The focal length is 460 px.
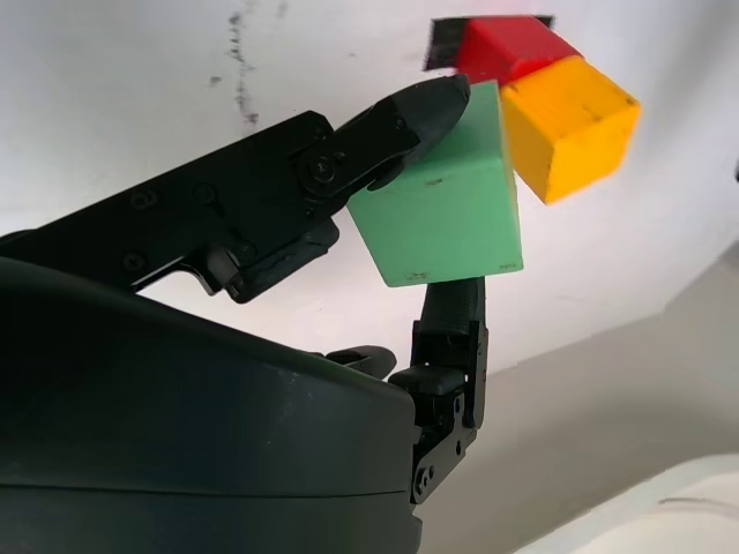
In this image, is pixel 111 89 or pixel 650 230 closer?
pixel 111 89

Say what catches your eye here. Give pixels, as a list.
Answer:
- green block (439, 202)

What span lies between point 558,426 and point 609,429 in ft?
0.386

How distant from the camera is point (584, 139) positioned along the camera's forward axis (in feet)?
0.696

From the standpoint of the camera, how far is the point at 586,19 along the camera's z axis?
0.923ft

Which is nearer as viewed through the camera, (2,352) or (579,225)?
(2,352)

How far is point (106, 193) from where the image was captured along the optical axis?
25.2cm

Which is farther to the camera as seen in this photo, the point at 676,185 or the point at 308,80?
the point at 676,185

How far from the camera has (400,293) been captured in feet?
1.504

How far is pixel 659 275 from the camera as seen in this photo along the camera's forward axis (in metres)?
0.736

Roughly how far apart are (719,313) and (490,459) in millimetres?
805

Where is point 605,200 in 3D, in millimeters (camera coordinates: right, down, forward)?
(236, -81, 471)

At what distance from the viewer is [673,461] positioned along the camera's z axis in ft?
3.240

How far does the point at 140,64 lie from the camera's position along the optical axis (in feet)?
0.676

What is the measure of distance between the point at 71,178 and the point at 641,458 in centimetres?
114.5

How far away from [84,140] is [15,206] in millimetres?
55

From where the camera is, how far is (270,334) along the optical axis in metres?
0.424

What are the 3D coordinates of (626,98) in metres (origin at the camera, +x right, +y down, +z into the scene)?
(0.116, -0.084, 0.211)
